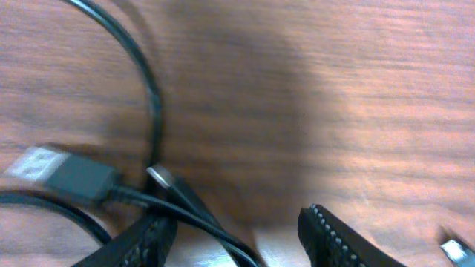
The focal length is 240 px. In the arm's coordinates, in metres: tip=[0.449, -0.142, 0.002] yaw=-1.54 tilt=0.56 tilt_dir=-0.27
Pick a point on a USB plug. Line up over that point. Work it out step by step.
USB plug: at (82, 179)
Where the gripper would land: (233, 213)
Offset right in the image ≈ -0.060 m
Offset up in the image ≈ 0.015 m
Image right, in the arm's axes = (cos(yaw), sin(yaw)) = (cos(-1.54), sin(-1.54)) = (0.031, -1.000)
Image up, in the arm's axes = (-sin(yaw), cos(yaw)) = (1.000, 0.031)
Move = offset right × image right + offset up × image up = -0.060 × (0.031, -1.000) + 0.015 × (1.000, 0.031) = (0.013, 0.060) m
Goal = tip + move = (0.449, -0.142) + (0.013, 0.060) = (0.462, -0.082) m
Distance to move = √(0.013² + 0.060²) = 0.061 m
Lined up to begin with (within 0.02 m)? 0.061 ≥ 0.02, so no
